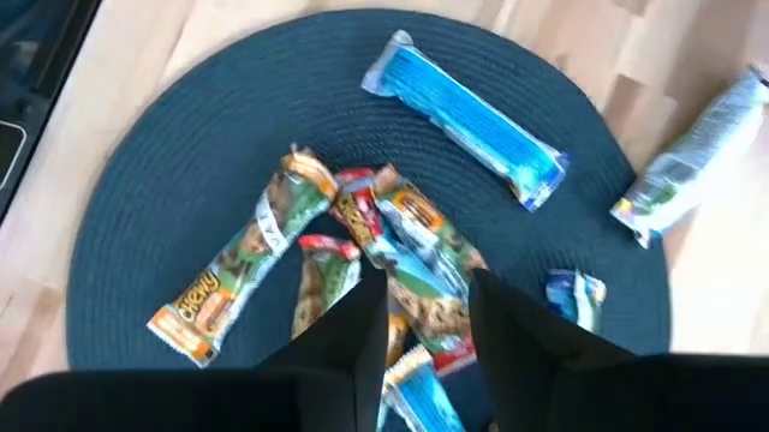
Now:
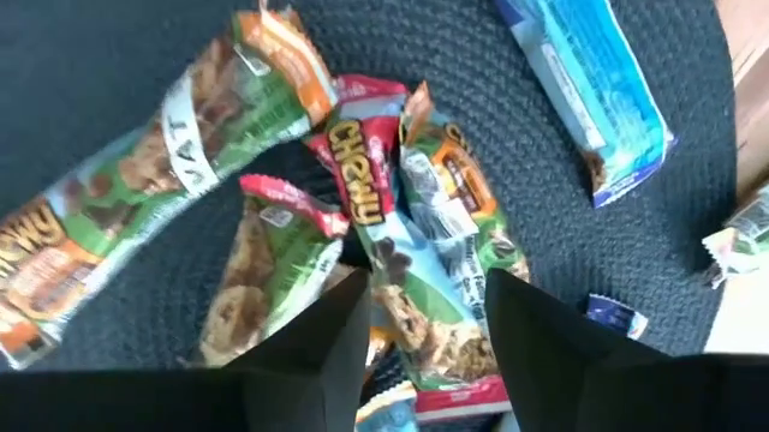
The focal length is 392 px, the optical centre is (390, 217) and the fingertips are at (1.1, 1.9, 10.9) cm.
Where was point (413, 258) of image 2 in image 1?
[398, 260]
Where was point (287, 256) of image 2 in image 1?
[329, 274]
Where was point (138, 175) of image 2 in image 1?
[249, 246]
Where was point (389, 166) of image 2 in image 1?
[374, 212]
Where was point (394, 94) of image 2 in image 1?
[367, 175]
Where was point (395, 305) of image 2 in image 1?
[396, 291]
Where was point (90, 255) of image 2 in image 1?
[231, 294]
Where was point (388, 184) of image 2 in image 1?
[375, 222]
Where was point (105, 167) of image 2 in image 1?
[233, 246]
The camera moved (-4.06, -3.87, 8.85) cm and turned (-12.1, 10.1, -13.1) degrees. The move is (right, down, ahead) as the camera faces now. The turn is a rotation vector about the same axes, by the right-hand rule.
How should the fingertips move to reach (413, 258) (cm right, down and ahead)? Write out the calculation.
Same point in image 1: (398, 260)
Lens distortion: small
With the camera's turn undone = (398, 260) rotated by (12.1, -10.1, 13.1) degrees = (328, 170)
Shift in y = 170 − 258 = -88 px
Pixels from centre = 170 − 217 = -47 px
Depth = (focal length × move down − pixels from centre × move ahead) ÷ shift = (392 × (-3.87) − (-47) × 8.85) ÷ (-88) = (-1517.04 − (-415.95)) ÷ (-88) = -1101.09 ÷ (-88) = 12.5 cm
Right of the camera = (x − centre x) × depth ÷ focal length = (413 − 390) × 12.5 ÷ 392 = 0.7 cm
Down from the camera = (y − centre y) × depth ÷ focal length = (258 − 217) × 12.5 ÷ 392 = 1.3 cm
Offset = (right, down, depth) − fingertips = (0.7, 1.3, 12.5) − (1.1, 1.9, 10.9) = (-0.4, -0.6, 1.6) cm
Between the fingers? no
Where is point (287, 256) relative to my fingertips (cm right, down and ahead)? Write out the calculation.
Same point in image 1: (329, 274)
Lens distortion: small
With the camera's turn undone = (329, 274) rotated by (12.1, -10.1, 13.1) degrees = (254, 168)
Shift in y = 168 − 256 = -88 px
Pixels from centre = 168 − 217 = -49 px
Depth = (focal length × move down − pixels from centre × move ahead) ÷ shift = (392 × (-3.87) − (-49) × 8.85) ÷ (-88) = (-1517.04 − (-433.65)) ÷ (-88) = -1083.39 ÷ (-88) = 12.3 cm
Right of the camera = (x − centre x) × depth ÷ focal length = (287 − 390) × 12.3 ÷ 392 = -3.2 cm
Down from the camera = (y − centre y) × depth ÷ focal length = (256 − 217) × 12.3 ÷ 392 = 1.2 cm
Offset = (right, down, depth) − fingertips = (-3.2, 1.2, 12.3) − (1.1, 1.9, 10.9) = (-4.3, -0.7, 1.4) cm
Between the fingers? no
